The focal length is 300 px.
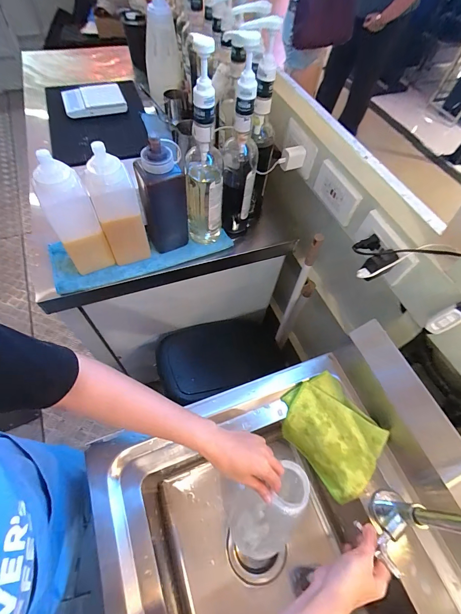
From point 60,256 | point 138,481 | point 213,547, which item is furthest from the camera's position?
point 60,256

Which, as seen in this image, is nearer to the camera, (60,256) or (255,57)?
(255,57)

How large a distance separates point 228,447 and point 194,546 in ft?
1.12

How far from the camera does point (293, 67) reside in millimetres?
1407

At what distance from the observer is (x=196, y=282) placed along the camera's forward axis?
73.3 cm

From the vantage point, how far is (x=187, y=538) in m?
0.58

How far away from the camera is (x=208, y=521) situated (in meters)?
0.60

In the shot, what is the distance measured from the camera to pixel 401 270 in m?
0.49

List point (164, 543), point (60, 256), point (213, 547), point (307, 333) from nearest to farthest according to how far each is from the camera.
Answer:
point (164, 543), point (213, 547), point (60, 256), point (307, 333)

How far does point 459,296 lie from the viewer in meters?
0.42

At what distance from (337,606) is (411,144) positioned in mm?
2763

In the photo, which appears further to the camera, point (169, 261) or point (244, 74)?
point (169, 261)

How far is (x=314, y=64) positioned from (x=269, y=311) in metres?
1.19

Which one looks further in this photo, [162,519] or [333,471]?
[162,519]

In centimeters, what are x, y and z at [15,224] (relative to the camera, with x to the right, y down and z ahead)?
(-122.4, -47.0, 168.9)

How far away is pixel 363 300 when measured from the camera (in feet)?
2.23

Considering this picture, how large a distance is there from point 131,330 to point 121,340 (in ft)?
0.17

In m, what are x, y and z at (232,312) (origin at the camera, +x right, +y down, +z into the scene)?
(0.006, 0.017, 0.948)

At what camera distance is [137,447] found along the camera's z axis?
471 millimetres

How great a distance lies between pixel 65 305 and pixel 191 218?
0.34 meters

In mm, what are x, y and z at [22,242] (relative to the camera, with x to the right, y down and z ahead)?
(-1155, -358, 1643)

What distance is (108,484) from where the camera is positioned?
0.43 meters

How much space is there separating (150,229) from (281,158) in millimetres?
323
